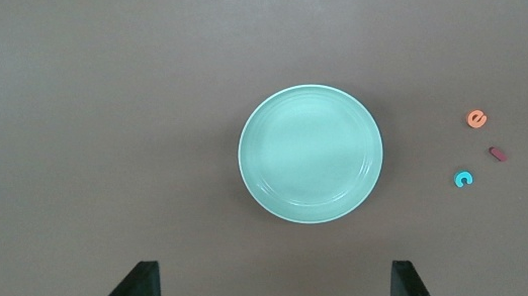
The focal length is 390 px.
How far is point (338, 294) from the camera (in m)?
0.603
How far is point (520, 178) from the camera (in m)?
0.575
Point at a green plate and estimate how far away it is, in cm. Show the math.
Position in the image: (311, 141)
Endpoints: (239, 154), (381, 154)
Size in the image = 381 - 239 = 142 px
True size ≈ 19.6 cm
Depth = focal length × true size / size in the image = 390 × 19.6 / 142 = 53.8 cm
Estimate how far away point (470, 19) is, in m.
0.532
